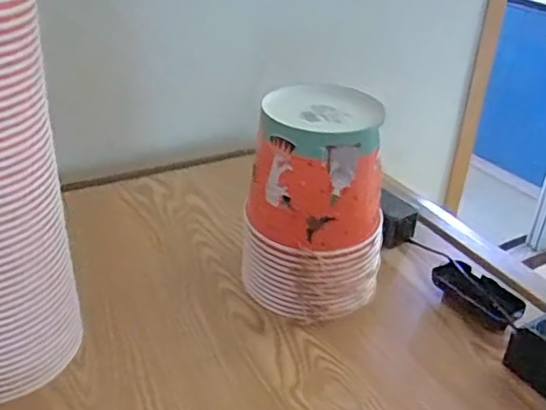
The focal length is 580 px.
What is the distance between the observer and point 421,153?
223.3 cm

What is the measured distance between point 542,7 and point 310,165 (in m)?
2.045

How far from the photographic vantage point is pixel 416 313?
684 millimetres

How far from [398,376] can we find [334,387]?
7.3 centimetres

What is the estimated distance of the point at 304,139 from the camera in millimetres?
564

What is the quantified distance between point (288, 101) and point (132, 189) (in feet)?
1.195

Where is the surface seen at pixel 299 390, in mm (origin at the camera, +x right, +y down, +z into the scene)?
(26, 182, 575)

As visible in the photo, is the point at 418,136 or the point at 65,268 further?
the point at 418,136

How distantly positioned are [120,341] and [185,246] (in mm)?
182

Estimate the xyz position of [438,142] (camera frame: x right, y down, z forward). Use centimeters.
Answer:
(61.7, -23.5, 217.7)

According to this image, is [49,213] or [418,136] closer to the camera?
[49,213]

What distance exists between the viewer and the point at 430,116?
2.119 m

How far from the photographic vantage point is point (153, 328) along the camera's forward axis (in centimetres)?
66.1

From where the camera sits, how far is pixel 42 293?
0.564 meters

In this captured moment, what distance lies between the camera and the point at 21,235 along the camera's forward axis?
0.544m

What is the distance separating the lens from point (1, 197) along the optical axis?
52.5cm

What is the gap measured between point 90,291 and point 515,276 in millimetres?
539

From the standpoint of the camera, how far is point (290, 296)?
2.120 feet

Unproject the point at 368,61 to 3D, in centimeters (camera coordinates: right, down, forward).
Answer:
(31.0, -46.7, 189.9)

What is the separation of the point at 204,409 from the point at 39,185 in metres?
0.259

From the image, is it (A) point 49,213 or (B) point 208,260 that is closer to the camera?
(A) point 49,213

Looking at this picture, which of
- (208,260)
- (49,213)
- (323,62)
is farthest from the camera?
(323,62)

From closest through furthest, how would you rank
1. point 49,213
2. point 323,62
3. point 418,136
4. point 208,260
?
point 49,213, point 208,260, point 323,62, point 418,136
